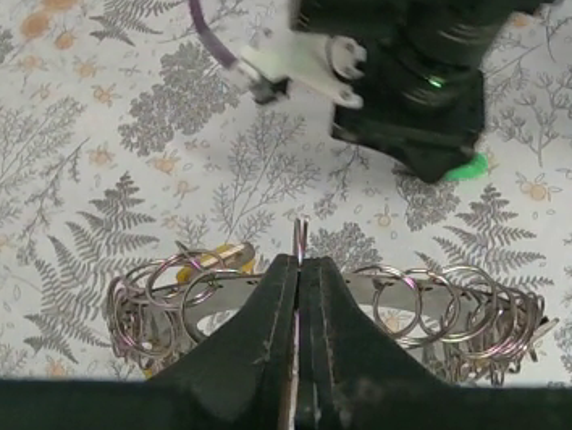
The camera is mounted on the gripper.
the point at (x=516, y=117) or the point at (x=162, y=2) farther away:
The point at (x=162, y=2)
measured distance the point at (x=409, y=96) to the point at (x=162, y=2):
13in
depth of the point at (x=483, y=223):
19in
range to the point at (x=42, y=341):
19in
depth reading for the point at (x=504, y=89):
20in
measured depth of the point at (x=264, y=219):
20in
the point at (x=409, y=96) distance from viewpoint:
15in
